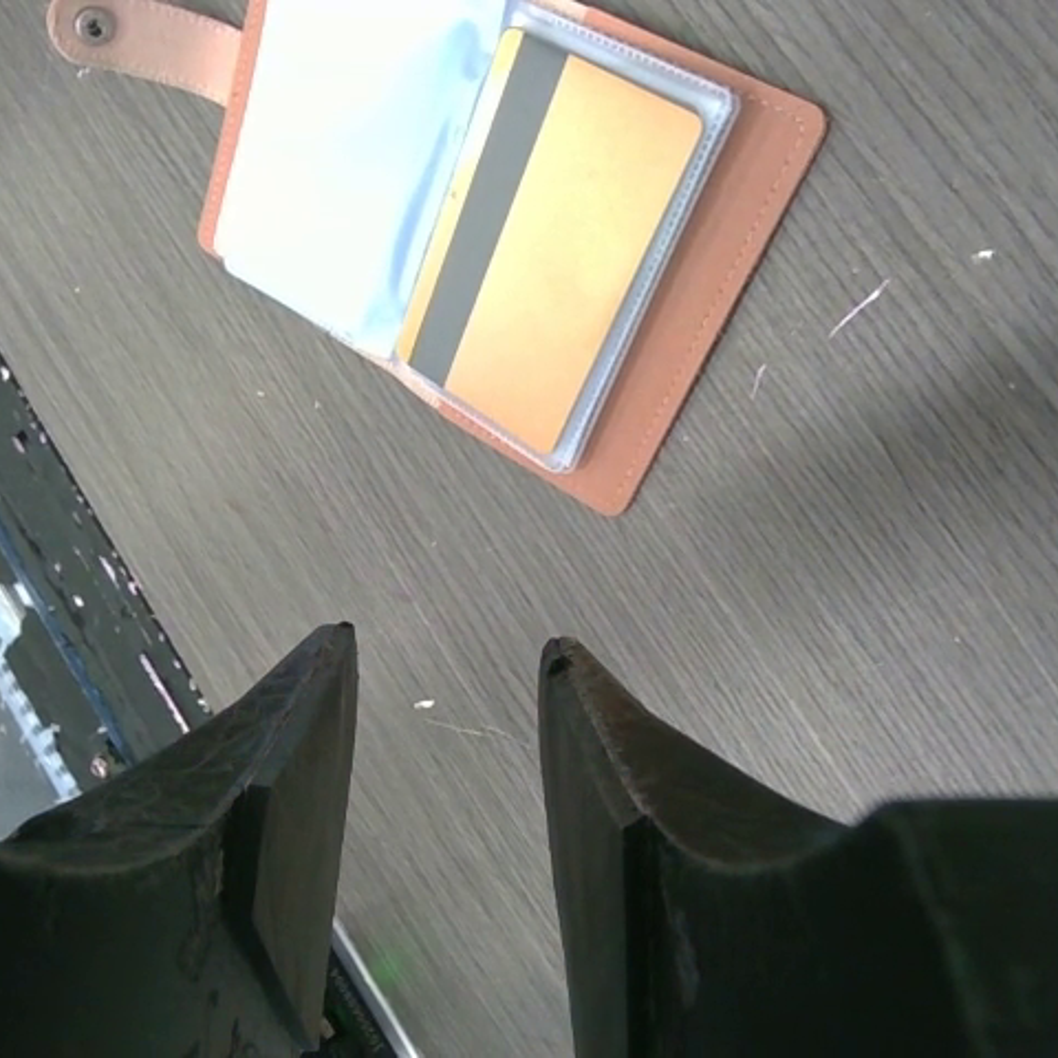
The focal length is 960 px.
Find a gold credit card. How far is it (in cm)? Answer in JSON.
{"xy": [580, 142], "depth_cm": 21.2}
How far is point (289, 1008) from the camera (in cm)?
9.1
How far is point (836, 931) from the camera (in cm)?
4.1
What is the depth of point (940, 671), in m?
0.21
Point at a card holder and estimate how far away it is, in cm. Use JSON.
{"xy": [774, 131], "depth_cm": 19.8}
